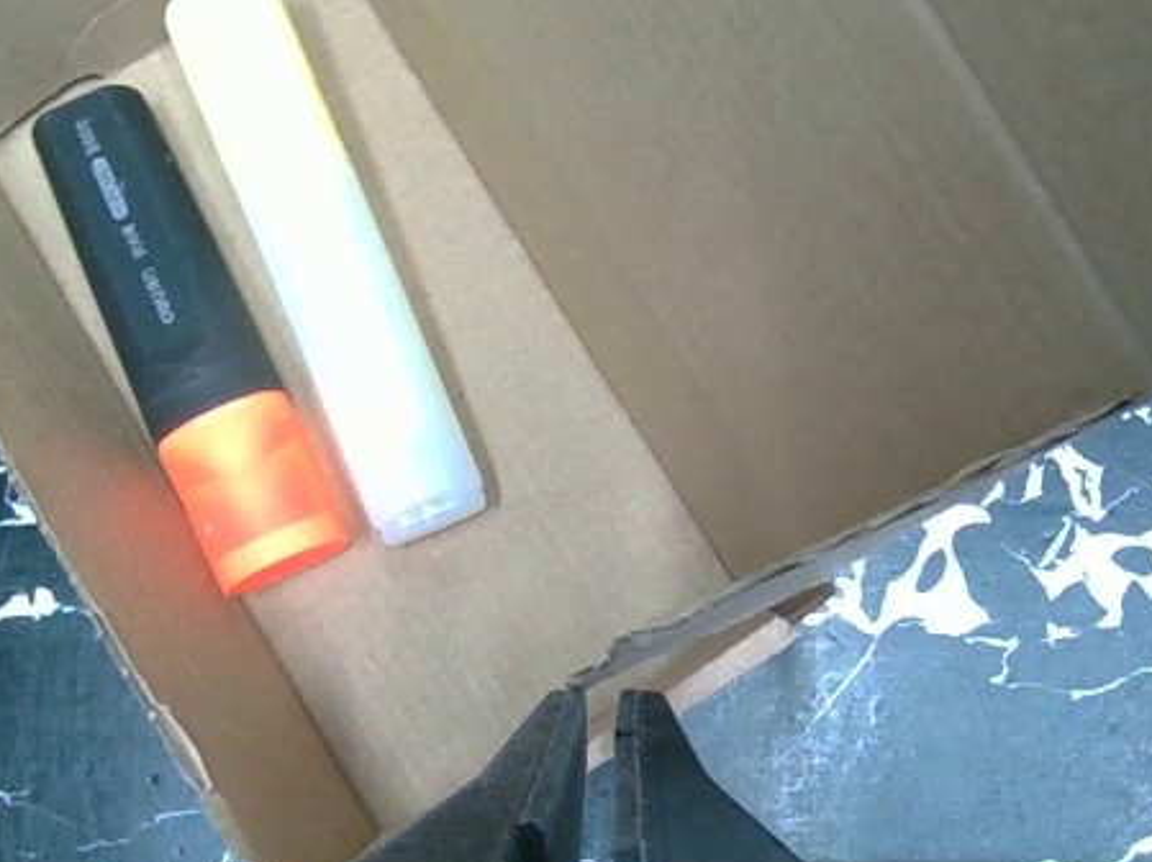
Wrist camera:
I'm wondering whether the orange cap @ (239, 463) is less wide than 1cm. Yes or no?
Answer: No
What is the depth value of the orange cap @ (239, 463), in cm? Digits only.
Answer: 21.2
